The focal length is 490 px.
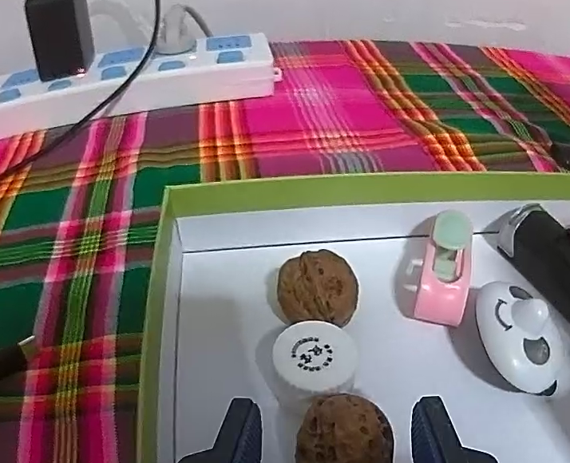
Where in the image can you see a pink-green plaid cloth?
(33,239)

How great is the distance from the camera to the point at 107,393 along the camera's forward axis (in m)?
0.157

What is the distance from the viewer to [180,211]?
0.193m

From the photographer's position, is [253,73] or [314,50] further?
[314,50]

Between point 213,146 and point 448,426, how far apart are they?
0.724ft

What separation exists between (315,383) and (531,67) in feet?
1.359

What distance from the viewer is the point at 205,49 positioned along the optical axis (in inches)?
13.52

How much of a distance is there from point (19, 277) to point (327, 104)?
222 millimetres

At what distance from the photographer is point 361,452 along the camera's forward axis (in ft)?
0.375

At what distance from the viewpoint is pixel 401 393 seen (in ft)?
0.509

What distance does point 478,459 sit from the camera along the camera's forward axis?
0.084 m

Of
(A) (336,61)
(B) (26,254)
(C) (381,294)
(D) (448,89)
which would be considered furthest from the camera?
(A) (336,61)

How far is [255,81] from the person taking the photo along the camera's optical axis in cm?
32.6

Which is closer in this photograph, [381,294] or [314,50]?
[381,294]

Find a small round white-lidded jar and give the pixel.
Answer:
[316,359]

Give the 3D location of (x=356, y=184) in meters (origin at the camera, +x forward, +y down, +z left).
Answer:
(0.193, -0.019, -0.028)

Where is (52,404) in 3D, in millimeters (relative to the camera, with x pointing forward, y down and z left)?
(155, 59, 85)

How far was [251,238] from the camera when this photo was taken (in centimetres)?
20.4

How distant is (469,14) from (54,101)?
42.5 centimetres
